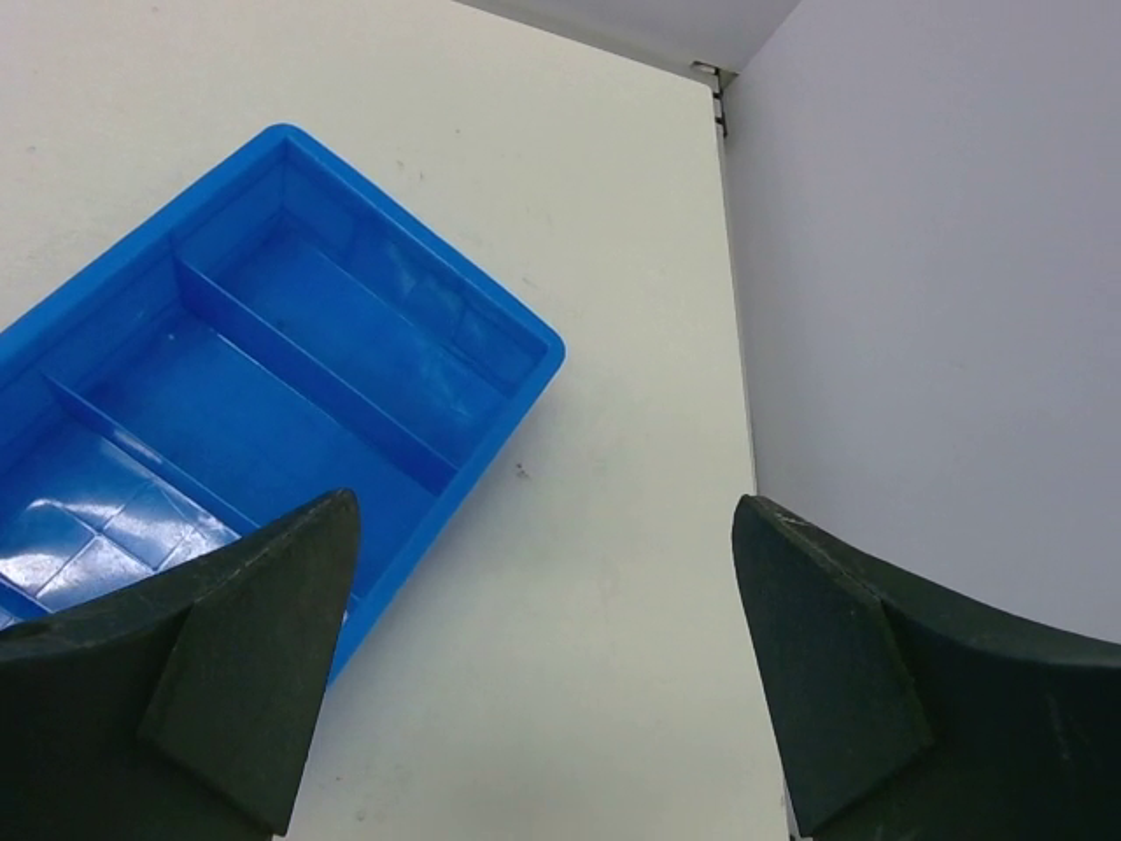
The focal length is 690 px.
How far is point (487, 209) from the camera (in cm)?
49.7
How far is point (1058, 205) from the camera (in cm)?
36.9
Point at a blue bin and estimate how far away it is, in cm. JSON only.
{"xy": [282, 342], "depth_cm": 36.0}
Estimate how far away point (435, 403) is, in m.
0.433
